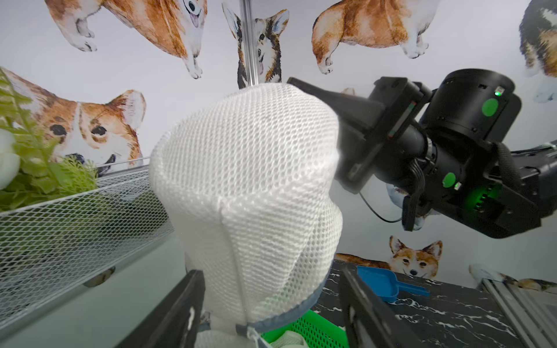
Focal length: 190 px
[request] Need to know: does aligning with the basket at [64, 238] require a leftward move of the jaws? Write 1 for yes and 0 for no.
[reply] 1
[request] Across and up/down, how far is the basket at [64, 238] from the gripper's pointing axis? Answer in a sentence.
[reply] The gripper should go 0.238 metres to the left and 0.078 metres down.
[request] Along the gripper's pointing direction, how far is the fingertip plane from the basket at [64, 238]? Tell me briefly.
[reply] 0.104 metres or so.
